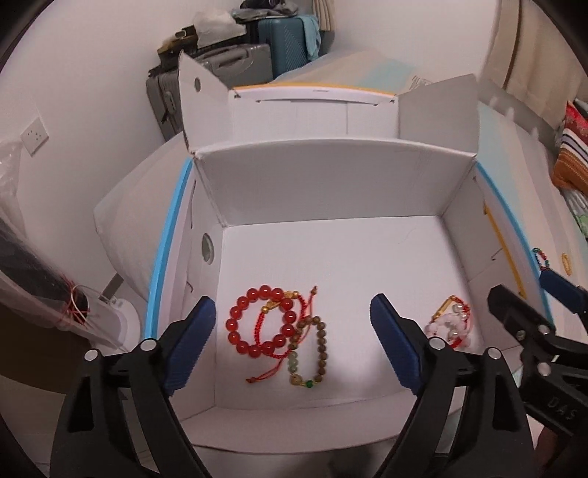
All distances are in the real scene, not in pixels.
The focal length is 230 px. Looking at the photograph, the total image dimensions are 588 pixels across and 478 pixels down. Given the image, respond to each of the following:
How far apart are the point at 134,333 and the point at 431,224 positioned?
101.4 cm

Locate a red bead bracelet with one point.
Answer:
(257, 323)

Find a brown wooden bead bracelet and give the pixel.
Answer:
[319,346]

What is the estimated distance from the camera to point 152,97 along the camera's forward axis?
1.871 feet

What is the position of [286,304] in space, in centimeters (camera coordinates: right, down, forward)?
(-0.6, 6.5, 22.9)

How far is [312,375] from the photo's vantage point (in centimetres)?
19.6

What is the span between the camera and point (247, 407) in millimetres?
179

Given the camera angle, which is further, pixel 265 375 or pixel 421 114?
pixel 421 114

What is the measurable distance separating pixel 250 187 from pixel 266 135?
8.23 inches

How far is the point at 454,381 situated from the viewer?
1.89 inches

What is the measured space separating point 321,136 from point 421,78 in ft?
3.321

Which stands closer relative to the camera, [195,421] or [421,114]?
[195,421]

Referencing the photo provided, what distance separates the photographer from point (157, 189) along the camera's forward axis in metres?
0.339

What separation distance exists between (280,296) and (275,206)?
0.106m

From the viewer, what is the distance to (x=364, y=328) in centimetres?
22.1

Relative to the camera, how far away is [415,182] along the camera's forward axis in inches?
9.59

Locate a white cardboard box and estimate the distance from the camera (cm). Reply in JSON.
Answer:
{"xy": [330, 183], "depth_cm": 24.3}

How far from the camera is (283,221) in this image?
29.3 cm

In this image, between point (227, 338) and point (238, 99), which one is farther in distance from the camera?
point (238, 99)

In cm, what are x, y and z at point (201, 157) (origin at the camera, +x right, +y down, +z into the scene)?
(-8.9, -8.3, 19.7)
